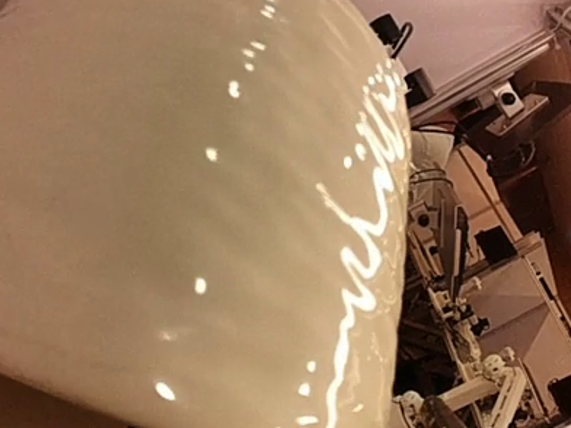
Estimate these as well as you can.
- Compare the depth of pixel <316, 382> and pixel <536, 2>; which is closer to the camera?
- pixel <316, 382>
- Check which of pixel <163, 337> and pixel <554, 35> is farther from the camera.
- pixel <554, 35>
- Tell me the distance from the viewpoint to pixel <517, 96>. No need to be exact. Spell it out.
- eighty-three centimetres
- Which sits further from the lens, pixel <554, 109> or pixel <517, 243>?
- pixel <517, 243>
